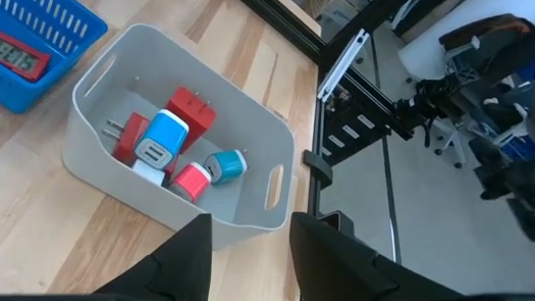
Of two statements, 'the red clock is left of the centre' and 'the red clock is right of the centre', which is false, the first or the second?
the second
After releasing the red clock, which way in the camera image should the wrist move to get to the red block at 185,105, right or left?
right
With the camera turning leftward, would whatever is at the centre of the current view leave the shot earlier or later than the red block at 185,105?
earlier
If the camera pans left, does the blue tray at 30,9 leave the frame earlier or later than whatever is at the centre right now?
later
